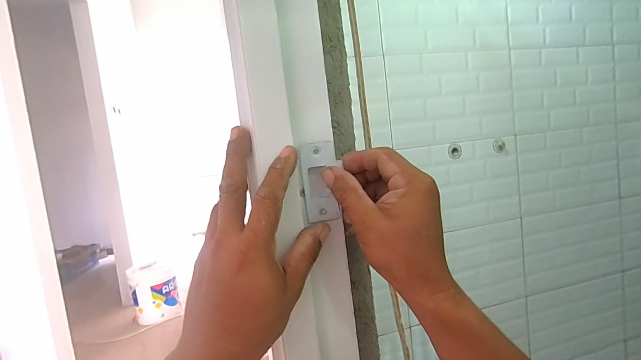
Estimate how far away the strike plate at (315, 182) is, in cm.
28.3
